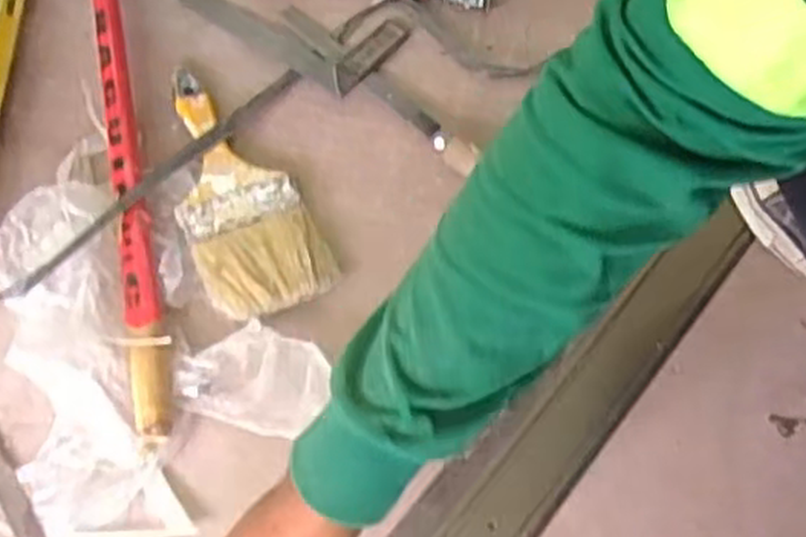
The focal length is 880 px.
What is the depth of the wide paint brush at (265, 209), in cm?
72.2
